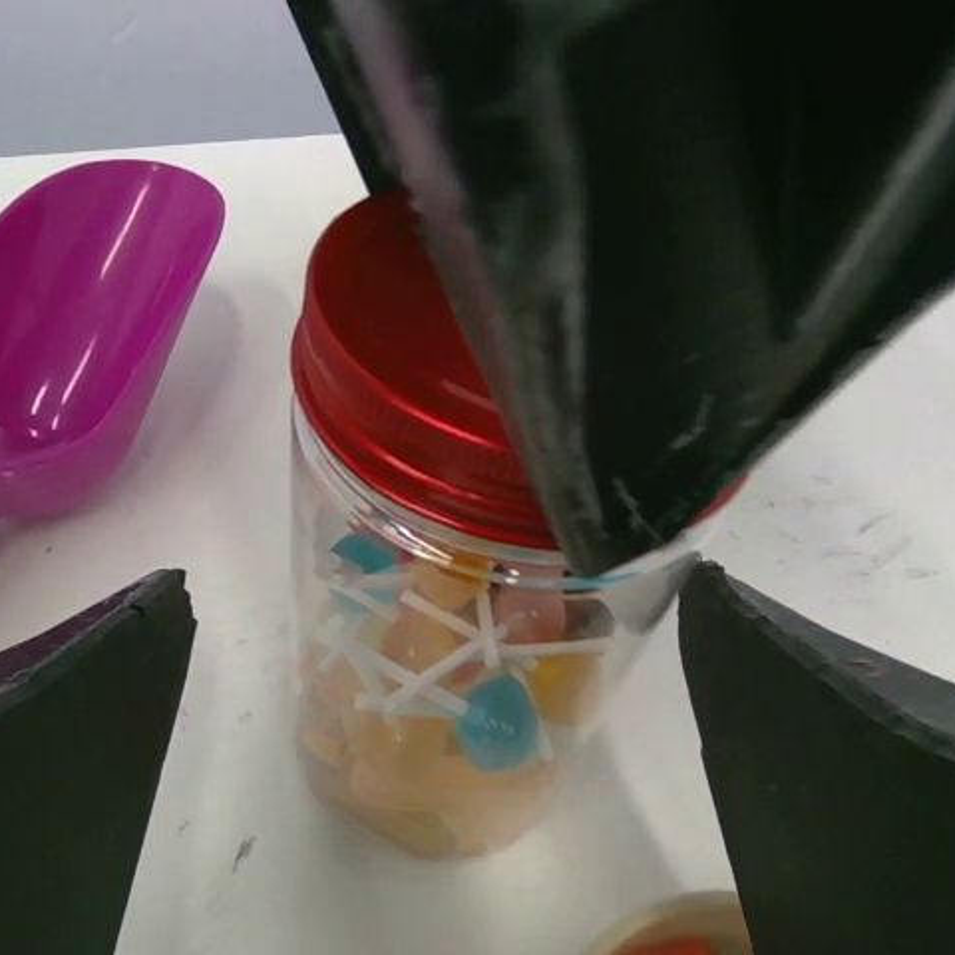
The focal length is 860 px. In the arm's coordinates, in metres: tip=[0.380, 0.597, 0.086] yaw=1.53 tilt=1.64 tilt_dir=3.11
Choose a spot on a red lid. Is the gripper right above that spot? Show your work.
Red lid: pixel (388, 386)
Where the gripper would land: (399, 756)
Error right in the image ≈ -0.012 m
Error up in the image ≈ -0.020 m (measured in the arm's xy plane; from this camera angle, the point appears above the landing spot)
Image right, in the arm's axes = (cos(yaw), sin(yaw)) = (cos(1.53), sin(1.53)) = (0.041, 0.999)
Image up, in the arm's axes = (-sin(yaw), cos(yaw)) = (-0.999, 0.041)
Move = error right · image right + error up · image up = -0.012 · (0.041, 0.999) + (-0.020) · (-0.999, 0.041) = (0.019, -0.013) m
Goal = tip + move = (0.380, 0.597) + (0.019, -0.013) = (0.399, 0.584) m
Distance to move = √(0.019² + (-0.013)²) = 0.023 m
Lined up (within 0.02 m)? 0.023 ≥ 0.02, so no
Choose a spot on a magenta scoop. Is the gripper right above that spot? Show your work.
Magenta scoop: pixel (8, 386)
Where the gripper would land: (399, 756)
Error right in the image ≈ -0.110 m
Error up in the image ≈ 0.084 m
Image right, in the arm's axes = (cos(yaw), sin(yaw)) = (cos(1.53), sin(1.53)) = (0.041, 0.999)
Image up, in the arm's axes = (-sin(yaw), cos(yaw)) = (-0.999, 0.041)
Move = error right · image right + error up · image up = -0.110 · (0.041, 0.999) + 0.084 · (-0.999, 0.041) = (-0.088, -0.106) m
Goal = tip + move = (0.380, 0.597) + (-0.088, -0.106) = (0.292, 0.491) m
Distance to move = √((-0.088)² + (-0.106)²) = 0.138 m
Lined up (within 0.02 m)? 0.138 ≥ 0.02, so no
